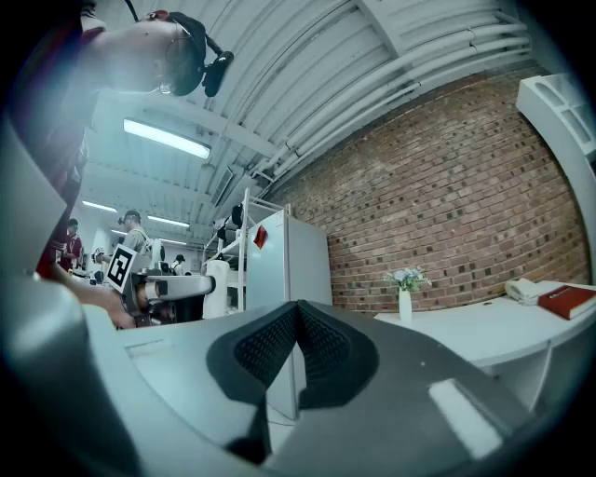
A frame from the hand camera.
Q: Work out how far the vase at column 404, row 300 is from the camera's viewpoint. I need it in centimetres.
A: 66.2 centimeters.
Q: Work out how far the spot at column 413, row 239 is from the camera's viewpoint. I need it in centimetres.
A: 82.1 centimeters.
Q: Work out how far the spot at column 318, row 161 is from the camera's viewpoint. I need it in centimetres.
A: 165.0 centimeters.
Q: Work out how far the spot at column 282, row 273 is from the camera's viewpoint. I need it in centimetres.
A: 83.6 centimeters.
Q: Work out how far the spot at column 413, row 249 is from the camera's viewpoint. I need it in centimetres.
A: 81.2 centimeters.
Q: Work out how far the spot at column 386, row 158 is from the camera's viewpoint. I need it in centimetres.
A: 102.8 centimeters.
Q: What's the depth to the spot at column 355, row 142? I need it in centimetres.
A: 128.4 centimeters.
